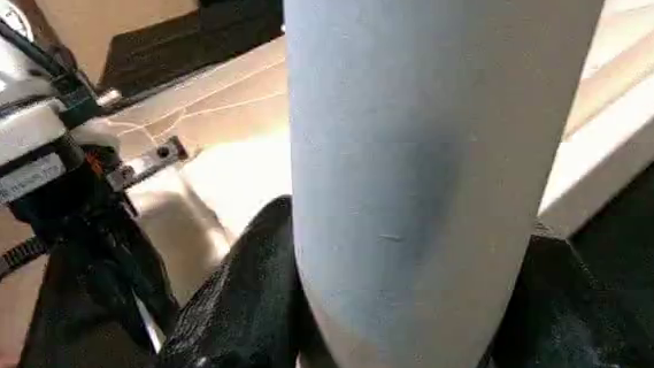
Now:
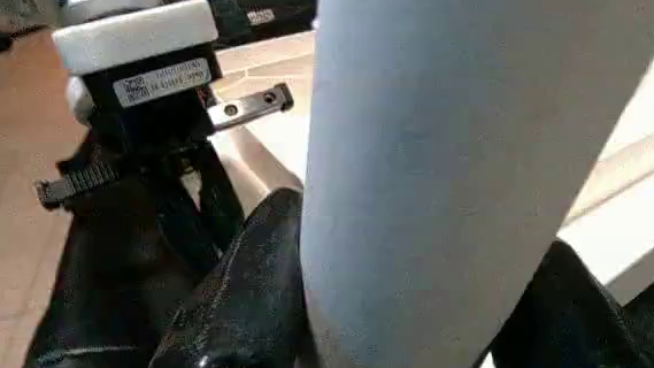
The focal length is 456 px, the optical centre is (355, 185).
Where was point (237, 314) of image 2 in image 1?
on the gripper
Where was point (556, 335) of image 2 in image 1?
on the gripper
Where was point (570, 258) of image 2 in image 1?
on the gripper
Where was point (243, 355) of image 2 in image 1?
on the gripper
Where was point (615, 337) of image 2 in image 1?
on the gripper
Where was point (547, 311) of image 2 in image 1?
on the gripper
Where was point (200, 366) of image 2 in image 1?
on the gripper
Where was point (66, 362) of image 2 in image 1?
out of view
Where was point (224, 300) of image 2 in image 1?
on the gripper
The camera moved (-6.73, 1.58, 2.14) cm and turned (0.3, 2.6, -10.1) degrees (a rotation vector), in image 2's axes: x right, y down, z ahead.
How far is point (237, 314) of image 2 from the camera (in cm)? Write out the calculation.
In image 1: it moves with the camera, so can't triangulate
Depth by eye ≈ 6.1 cm
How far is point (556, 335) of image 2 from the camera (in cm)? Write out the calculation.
In image 1: it moves with the camera, so can't triangulate
Depth by eye ≈ 6.4 cm
